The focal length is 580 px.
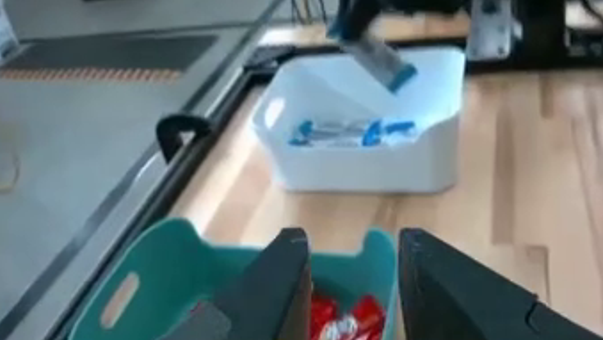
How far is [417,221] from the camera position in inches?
20.02

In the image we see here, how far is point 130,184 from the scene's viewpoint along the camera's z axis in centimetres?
226.7

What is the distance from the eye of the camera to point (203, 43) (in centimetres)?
322.9

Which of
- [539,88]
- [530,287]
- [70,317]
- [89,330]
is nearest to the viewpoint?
[89,330]

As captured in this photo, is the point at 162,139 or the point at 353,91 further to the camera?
the point at 162,139

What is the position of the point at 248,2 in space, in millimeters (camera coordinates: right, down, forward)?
(-338, -1057, 3605)

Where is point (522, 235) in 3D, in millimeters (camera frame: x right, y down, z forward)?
(178, 53, 467)

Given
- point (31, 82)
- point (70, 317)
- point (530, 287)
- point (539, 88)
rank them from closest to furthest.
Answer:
point (530, 287) → point (70, 317) → point (539, 88) → point (31, 82)

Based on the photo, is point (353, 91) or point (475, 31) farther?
point (475, 31)

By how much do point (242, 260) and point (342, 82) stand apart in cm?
26.2

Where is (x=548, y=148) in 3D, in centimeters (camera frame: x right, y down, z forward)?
(23.6, -2.1, 54.7)

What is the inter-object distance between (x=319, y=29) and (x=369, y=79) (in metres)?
0.308

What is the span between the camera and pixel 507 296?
0.252ft

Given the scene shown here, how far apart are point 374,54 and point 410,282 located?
0.457 m

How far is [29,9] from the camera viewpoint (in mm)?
4486

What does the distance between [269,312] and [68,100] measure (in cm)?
321.7

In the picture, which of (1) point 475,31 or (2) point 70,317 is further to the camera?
(1) point 475,31

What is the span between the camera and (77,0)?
14.511 ft

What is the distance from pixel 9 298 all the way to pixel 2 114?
1.518 m

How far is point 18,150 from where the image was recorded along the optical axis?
2692 mm

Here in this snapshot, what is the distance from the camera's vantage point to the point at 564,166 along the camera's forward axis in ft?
1.711

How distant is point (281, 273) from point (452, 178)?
1.530 feet

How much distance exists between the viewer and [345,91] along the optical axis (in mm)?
638
